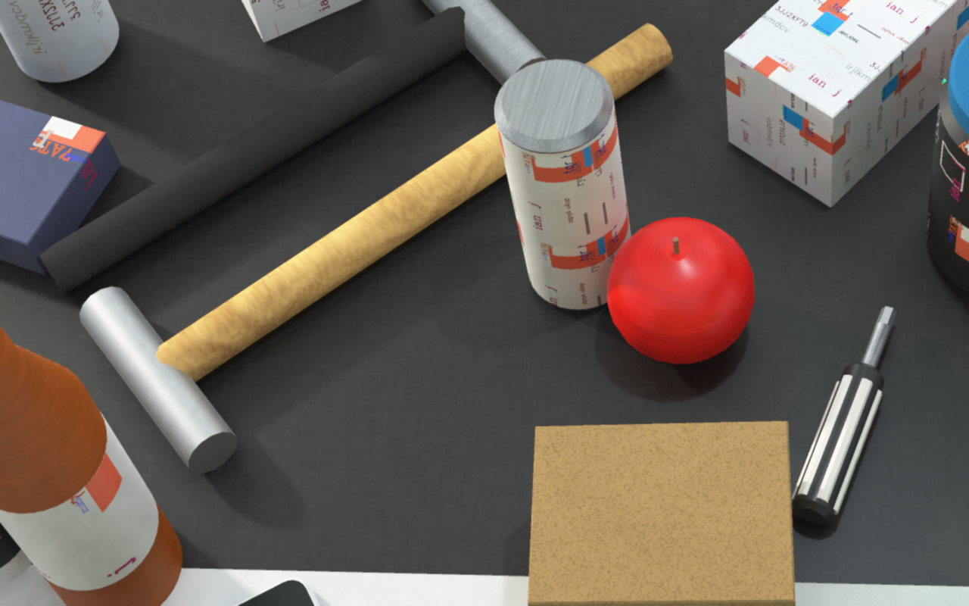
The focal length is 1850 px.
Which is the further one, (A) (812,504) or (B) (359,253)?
(B) (359,253)

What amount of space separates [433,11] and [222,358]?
9.47 inches

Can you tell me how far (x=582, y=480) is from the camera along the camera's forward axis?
2.579 ft

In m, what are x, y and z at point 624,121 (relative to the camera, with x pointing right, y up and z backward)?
(0.074, 0.096, -0.975)

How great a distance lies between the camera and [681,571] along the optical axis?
757 mm

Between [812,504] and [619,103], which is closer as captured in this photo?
[812,504]

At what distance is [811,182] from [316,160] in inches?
10.31

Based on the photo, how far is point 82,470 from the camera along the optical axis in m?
0.755

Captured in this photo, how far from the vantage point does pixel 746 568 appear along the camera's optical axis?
2.472 ft

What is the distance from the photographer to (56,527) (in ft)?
2.530

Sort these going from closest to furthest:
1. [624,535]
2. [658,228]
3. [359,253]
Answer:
[624,535] → [658,228] → [359,253]

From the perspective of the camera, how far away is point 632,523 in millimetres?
772

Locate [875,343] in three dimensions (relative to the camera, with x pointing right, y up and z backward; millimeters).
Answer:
(182, -19, -863)

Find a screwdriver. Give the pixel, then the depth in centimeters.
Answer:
(842, 432), 83.3 centimeters

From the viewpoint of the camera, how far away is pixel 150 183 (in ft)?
3.272

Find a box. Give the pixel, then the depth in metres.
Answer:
[662,515], 0.772 metres

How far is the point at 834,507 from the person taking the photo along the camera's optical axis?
2.692 feet

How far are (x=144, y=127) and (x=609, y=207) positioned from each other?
0.989ft

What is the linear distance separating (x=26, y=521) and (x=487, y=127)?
1.132 ft
